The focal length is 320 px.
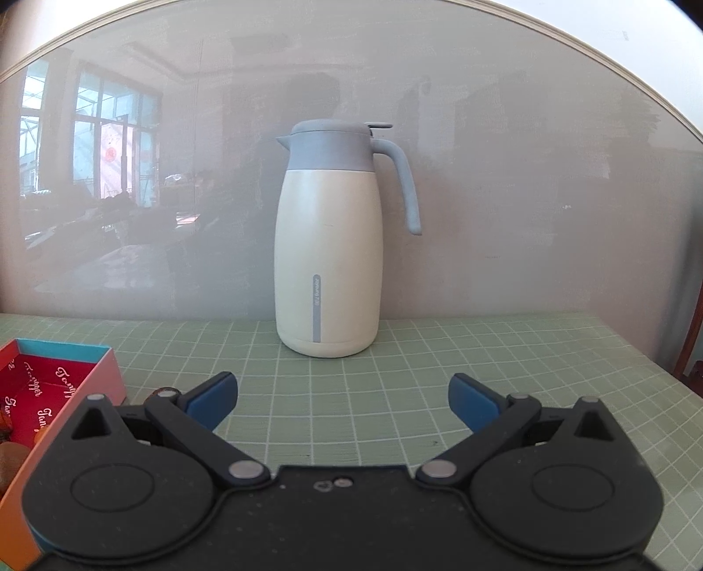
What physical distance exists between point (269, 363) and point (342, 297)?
0.371 feet

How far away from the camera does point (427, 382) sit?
1.098 ft

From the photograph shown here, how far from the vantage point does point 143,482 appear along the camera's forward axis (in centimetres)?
4.5

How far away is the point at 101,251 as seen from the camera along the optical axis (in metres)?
0.431

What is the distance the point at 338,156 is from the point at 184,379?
287mm

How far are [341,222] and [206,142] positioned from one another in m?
0.252

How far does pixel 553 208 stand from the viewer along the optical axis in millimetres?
467

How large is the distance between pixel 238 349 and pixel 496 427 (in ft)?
1.175

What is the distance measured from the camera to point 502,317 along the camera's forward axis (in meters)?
0.487

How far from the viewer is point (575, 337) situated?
42.5 cm

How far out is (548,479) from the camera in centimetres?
4.7

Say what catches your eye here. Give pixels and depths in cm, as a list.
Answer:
- box (105,373): 23.6 cm

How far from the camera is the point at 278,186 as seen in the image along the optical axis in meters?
0.431

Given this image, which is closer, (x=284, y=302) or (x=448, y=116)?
(x=284, y=302)

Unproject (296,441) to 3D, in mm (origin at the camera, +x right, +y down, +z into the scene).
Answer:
(-39, 119, 251)

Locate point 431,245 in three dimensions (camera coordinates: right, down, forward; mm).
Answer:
(129, -79, 473)

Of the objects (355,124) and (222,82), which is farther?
(222,82)

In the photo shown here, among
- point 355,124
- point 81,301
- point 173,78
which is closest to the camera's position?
point 355,124
